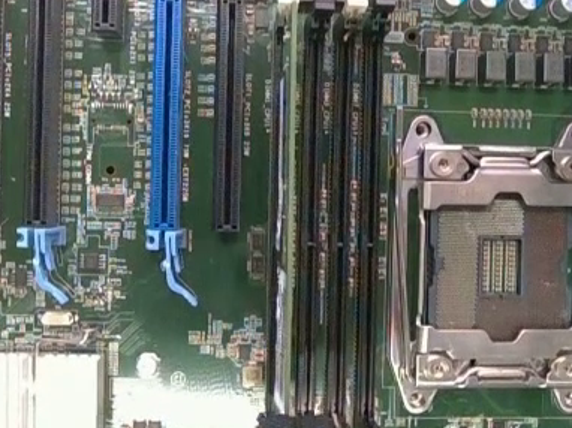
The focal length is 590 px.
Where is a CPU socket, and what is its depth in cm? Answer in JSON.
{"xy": [500, 271], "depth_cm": 20.7}
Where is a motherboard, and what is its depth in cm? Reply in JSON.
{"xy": [222, 141], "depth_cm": 20.1}
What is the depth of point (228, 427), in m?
0.205
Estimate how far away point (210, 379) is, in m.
0.205
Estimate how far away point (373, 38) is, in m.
0.202
